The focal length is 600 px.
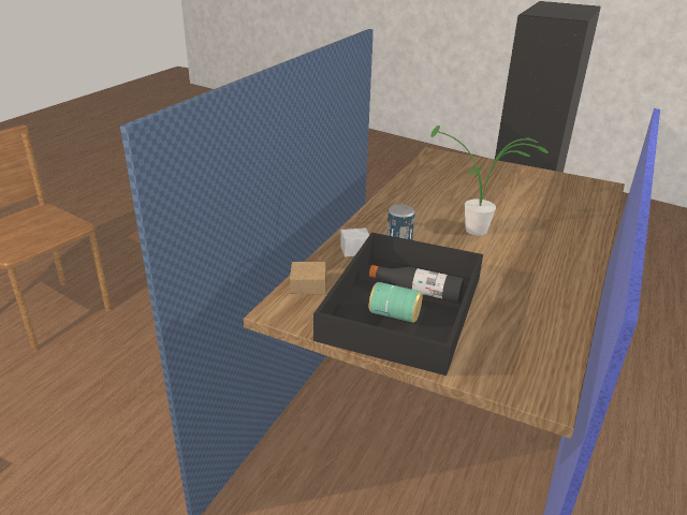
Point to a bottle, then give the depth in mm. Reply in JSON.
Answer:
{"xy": [422, 281], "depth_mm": 1459}

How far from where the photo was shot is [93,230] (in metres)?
2.716

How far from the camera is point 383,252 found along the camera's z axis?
1.623m

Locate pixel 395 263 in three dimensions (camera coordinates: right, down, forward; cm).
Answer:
(14.1, 1.6, 162.0)

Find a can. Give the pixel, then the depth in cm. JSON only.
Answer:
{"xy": [395, 302], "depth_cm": 136.3}

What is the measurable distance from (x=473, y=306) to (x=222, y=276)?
2.402 feet

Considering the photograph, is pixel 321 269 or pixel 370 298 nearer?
pixel 370 298

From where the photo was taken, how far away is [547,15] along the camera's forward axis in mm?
2230

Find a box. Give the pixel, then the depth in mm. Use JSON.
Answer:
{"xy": [307, 278], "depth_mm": 1471}

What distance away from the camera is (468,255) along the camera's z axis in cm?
153.6

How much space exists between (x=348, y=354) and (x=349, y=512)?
0.956 m

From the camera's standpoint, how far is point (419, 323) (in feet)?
4.570

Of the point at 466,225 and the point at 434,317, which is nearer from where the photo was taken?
the point at 434,317

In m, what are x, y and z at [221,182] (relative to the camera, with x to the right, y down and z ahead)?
(-0.331, -0.203, 1.631)

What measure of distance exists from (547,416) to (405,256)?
59.2 centimetres

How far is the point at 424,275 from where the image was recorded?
4.804 feet

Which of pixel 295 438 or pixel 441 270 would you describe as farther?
pixel 295 438

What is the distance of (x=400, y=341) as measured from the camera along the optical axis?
4.086 feet

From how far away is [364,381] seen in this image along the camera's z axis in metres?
2.556

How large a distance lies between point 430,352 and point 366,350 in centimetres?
14.3
